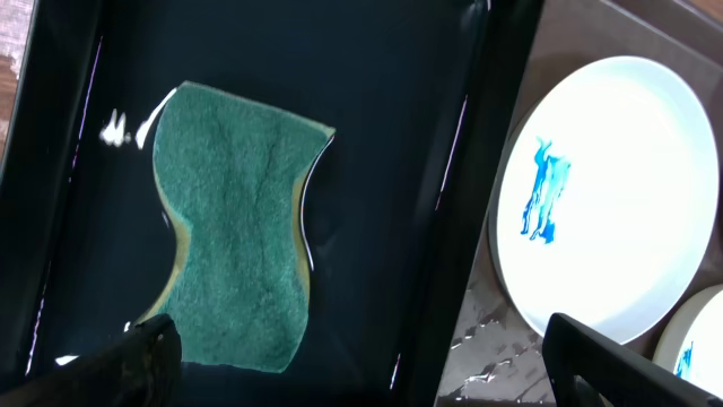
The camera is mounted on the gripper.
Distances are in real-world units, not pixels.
[INFO] d(pixel [641, 167], pixel [513, 304]): 141 millimetres
[INFO] pixel [606, 360] / pixel [528, 386] distance: 214 millimetres
[INFO] pixel [641, 167] depth from viewpoint: 256 millimetres
[INFO] pixel [287, 102] / pixel [678, 197] distance: 284 millimetres
[INFO] sensor-to-pixel [678, 197] distance: 264 millimetres
